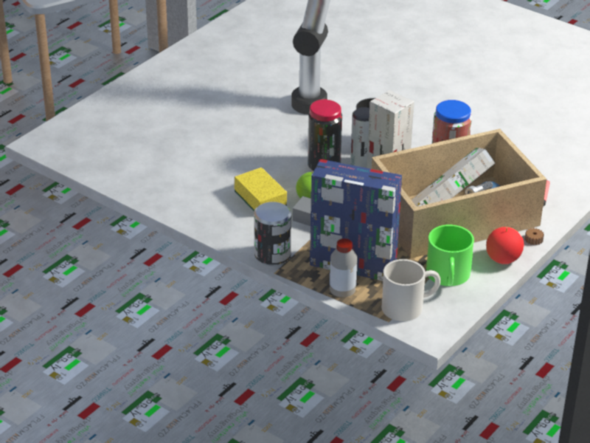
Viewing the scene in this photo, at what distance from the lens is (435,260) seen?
289.5cm

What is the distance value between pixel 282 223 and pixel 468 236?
14.53 inches

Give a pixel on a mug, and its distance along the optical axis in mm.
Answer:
(450,254), 2869 mm

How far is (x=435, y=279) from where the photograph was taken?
284.5cm

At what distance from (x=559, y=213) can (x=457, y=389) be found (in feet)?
2.204

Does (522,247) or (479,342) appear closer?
(522,247)

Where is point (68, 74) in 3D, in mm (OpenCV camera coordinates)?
(-729, -472, 4762)

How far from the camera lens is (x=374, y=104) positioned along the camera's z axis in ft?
10.109

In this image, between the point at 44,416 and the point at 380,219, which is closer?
the point at 380,219

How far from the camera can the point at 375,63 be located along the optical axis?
141.56 inches

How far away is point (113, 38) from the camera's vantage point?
15.867 ft

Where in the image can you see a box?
(389,125)

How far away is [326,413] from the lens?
3.538m

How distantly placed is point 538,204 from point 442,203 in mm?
232

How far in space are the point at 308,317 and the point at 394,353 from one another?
0.256 m

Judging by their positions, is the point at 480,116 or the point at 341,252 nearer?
the point at 341,252

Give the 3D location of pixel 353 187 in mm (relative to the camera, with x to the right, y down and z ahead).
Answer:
(112, -64, 2817)

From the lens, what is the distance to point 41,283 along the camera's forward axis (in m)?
3.919

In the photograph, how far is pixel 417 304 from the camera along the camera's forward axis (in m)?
2.820
